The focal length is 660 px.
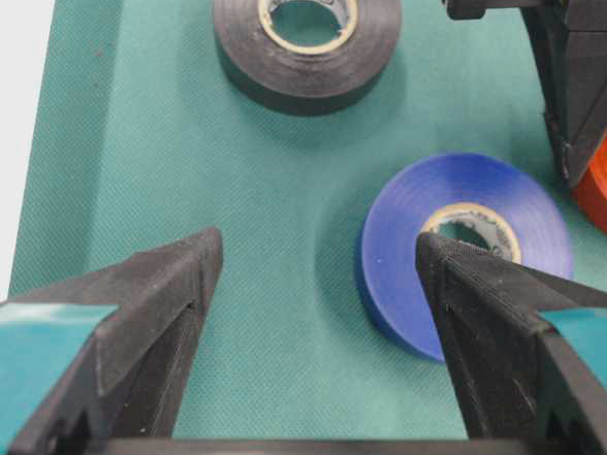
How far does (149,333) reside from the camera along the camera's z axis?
0.390 ft

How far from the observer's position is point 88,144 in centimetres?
23.6

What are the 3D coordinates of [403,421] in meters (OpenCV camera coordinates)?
(0.034, 0.067, 0.227)

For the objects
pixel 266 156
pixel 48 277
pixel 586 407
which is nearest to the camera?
pixel 586 407

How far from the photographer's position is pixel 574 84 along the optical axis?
0.664 ft

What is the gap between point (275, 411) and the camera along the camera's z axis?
0.729ft

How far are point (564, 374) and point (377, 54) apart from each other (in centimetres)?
17.6

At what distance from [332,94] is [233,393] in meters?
0.11

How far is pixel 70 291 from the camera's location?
11.3 cm

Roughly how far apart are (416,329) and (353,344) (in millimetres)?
25

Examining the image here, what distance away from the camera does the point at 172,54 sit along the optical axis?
0.25m

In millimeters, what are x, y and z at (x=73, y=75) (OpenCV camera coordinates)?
(-85, -56, 241)

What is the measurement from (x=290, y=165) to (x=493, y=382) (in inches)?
5.63

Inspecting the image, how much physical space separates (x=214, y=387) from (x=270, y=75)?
110 mm

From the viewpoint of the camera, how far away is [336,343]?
0.755ft

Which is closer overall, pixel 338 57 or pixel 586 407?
pixel 586 407

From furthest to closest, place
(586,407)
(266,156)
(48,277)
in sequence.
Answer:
(266,156) > (48,277) > (586,407)

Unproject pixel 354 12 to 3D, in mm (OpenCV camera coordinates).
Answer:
(19, -80, 242)

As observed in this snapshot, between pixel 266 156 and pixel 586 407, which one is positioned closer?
pixel 586 407

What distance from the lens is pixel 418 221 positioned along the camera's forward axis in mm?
225

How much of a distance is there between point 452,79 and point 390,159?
0.04m

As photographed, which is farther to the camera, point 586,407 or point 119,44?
point 119,44

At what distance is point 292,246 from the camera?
23.6 centimetres
